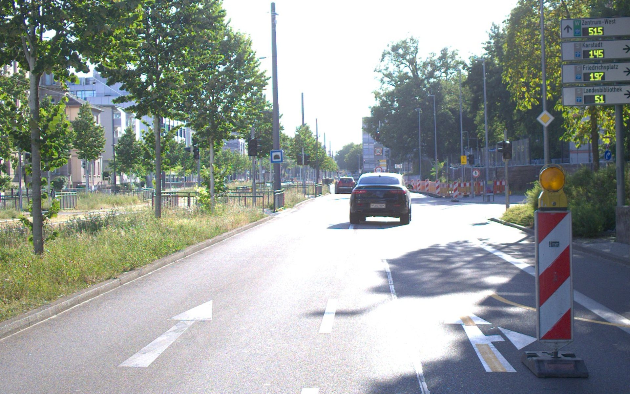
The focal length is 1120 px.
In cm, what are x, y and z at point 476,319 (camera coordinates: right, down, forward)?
(181, 139, 1245)

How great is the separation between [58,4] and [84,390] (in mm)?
9388

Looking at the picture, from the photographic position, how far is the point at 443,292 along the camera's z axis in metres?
15.2

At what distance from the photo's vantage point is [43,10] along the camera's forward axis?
1632 cm

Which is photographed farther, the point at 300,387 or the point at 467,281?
the point at 467,281

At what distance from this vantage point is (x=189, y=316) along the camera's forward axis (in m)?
12.6

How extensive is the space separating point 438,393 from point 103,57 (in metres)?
9.88

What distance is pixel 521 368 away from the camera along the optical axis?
9.30m

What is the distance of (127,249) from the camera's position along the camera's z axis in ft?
60.1

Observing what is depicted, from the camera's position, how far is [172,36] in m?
26.0

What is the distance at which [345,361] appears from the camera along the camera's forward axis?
9.48 metres

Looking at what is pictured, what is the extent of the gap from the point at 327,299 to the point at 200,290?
2.14m

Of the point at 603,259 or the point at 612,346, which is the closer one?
the point at 612,346

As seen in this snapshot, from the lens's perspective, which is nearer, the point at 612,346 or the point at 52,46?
the point at 612,346

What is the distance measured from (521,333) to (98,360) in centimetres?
439

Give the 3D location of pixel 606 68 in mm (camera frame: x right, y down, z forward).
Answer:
(7353, -3092, 28128)

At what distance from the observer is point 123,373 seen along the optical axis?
8.93m

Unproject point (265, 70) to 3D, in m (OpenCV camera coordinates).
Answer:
(-1.52, -3.93, 36.35)

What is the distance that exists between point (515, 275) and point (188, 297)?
5953mm

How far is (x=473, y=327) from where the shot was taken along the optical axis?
11769 mm

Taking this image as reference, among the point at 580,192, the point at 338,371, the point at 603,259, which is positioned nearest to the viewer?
the point at 338,371

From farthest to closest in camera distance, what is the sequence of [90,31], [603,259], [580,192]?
[580,192]
[603,259]
[90,31]

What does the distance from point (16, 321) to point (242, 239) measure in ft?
53.7
